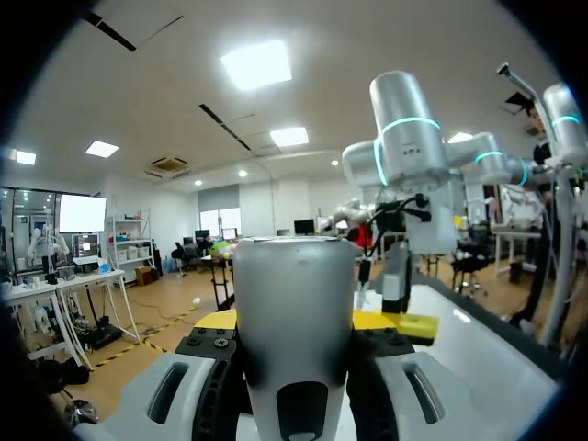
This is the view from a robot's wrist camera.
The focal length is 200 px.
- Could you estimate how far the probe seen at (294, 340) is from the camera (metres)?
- 0.06 m
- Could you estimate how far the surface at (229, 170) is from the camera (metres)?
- 4.30 m
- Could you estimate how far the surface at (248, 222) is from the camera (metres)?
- 5.26 m
